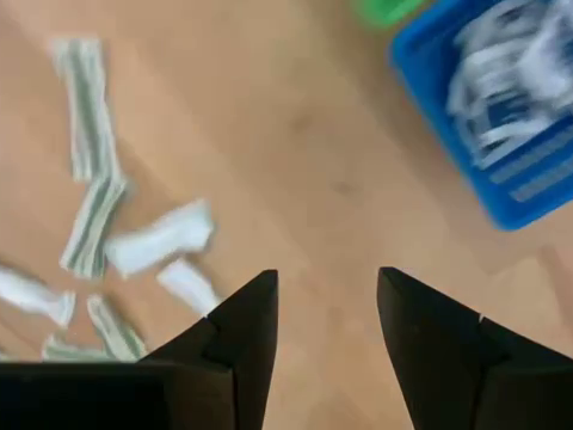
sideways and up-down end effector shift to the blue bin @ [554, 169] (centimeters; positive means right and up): (12.9, 0.9)
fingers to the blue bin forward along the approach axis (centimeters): 10.2
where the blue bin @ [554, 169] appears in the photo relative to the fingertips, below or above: above
